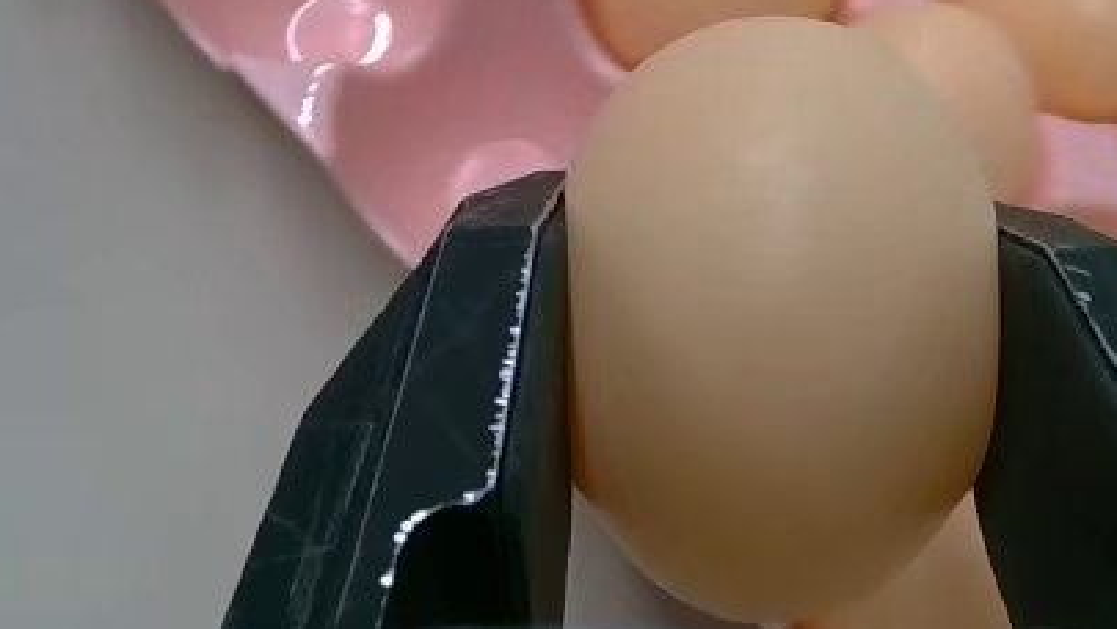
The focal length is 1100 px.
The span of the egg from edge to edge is 3.3 cm.
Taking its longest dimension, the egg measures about 5.0 cm.
